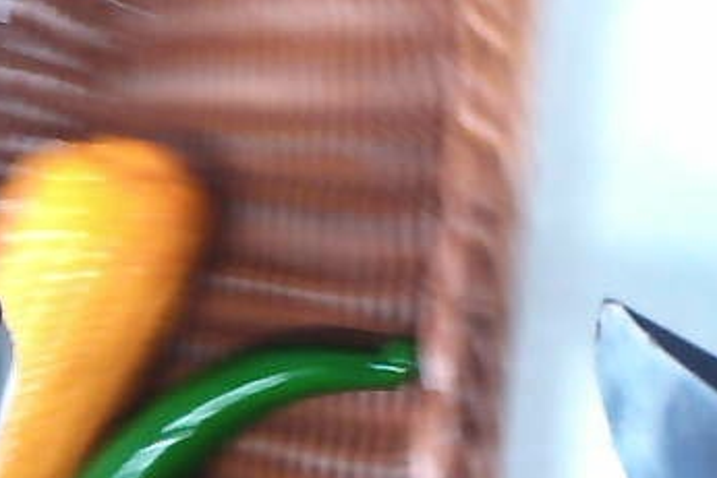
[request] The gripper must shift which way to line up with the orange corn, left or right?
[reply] left
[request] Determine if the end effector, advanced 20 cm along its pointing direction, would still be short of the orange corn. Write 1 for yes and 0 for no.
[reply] 0
